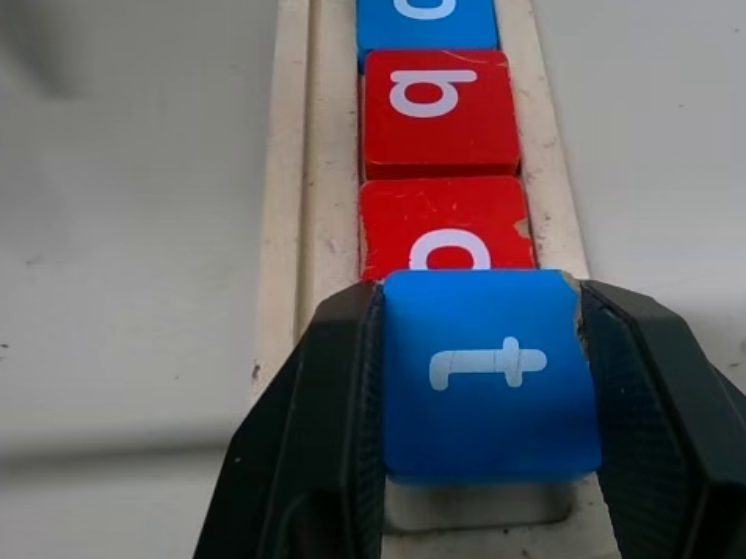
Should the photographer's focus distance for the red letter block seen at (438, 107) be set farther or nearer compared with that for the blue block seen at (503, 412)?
farther
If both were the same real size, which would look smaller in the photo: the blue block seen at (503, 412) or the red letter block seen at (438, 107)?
the red letter block
